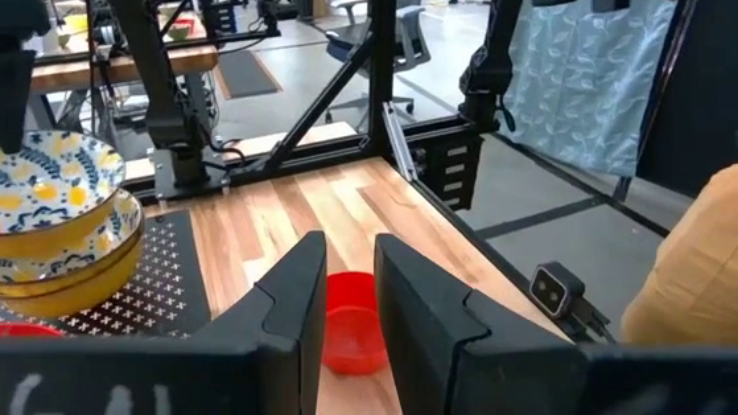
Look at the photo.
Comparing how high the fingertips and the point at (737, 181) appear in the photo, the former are lower.
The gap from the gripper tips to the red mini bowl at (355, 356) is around 36cm.
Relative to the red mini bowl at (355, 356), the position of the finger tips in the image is higher.
